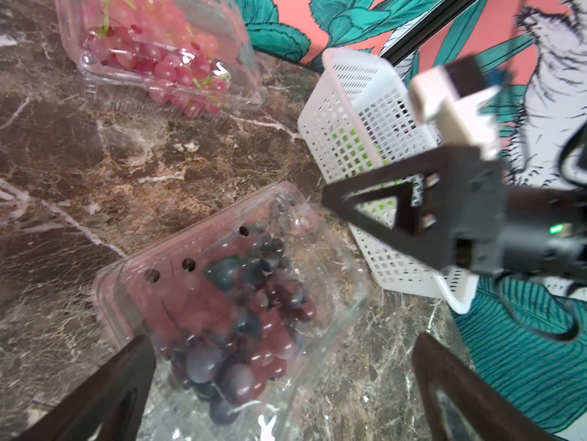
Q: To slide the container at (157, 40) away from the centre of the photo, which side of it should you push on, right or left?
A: right
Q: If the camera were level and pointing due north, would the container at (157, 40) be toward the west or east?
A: west
